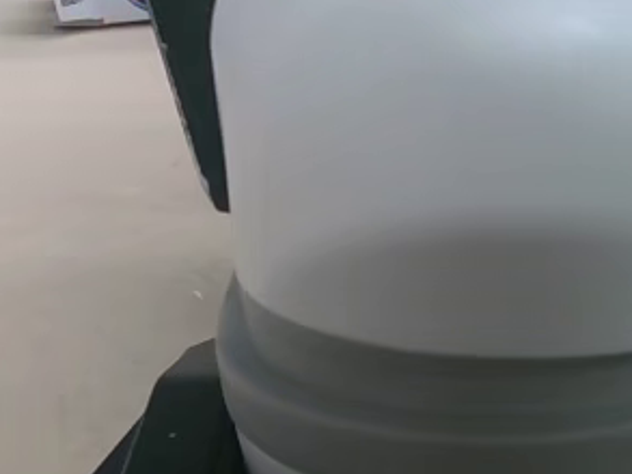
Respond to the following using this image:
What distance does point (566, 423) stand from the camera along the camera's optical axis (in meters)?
0.06

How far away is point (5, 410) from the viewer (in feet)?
0.60

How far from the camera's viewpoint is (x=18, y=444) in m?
0.17

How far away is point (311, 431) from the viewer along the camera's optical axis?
0.199 feet

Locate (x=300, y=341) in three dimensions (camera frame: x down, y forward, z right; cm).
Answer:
(0.7, 5.9, -0.1)

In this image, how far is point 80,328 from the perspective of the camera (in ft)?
0.67

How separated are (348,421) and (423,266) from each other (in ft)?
0.04

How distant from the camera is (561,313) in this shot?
53mm

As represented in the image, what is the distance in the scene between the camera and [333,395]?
0.06 meters

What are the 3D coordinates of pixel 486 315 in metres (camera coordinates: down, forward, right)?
(0.005, 0.053, 0.011)

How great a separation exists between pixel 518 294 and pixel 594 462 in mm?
14

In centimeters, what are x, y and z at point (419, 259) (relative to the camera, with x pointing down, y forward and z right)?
(0.1, 5.4, 0.7)

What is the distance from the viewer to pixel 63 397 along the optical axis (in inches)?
7.24

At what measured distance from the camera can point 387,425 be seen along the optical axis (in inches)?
2.26
